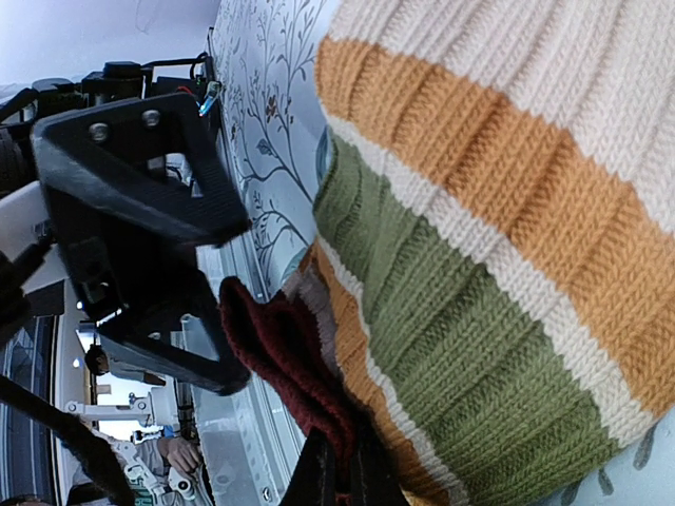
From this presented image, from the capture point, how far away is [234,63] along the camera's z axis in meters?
0.274

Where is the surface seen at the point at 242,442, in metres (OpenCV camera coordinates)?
(-0.074, 0.146, 0.241)

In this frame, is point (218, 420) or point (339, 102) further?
point (218, 420)

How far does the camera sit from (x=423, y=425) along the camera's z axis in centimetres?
6.0

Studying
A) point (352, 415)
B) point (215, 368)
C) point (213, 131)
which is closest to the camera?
point (352, 415)

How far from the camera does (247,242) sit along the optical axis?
0.214 m

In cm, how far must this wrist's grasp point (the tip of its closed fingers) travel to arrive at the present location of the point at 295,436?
7.4

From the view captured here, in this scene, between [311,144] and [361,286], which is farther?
[311,144]

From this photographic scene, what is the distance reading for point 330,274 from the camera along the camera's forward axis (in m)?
0.095

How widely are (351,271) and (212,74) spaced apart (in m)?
0.392

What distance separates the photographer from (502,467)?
47 mm

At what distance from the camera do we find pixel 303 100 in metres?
0.143

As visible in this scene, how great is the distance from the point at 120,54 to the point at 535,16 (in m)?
0.723

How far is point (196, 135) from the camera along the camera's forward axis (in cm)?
11.4

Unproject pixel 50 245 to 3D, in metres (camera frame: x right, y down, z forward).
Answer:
(-0.125, -0.002, 0.120)

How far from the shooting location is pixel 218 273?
27.5 centimetres

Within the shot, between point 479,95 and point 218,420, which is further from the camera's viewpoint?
point 218,420

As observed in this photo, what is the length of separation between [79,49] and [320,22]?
0.653 m

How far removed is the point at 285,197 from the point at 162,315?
3.17 inches

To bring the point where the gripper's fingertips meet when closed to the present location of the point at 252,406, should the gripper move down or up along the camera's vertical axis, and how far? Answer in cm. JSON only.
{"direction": "down", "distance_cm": 4.2}

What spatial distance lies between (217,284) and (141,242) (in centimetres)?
13.4

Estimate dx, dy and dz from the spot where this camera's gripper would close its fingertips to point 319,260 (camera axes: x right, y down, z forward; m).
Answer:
(-0.007, -0.049, 0.008)

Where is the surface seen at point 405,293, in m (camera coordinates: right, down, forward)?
(0.011, 0.007, 0.061)

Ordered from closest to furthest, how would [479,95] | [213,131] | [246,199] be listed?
[479,95] < [246,199] < [213,131]

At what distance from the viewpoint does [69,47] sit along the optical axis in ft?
1.525

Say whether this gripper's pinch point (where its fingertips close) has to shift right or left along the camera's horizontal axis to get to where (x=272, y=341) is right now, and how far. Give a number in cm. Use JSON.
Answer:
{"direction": "left", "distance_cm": 1.9}

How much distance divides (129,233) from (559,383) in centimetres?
16.1
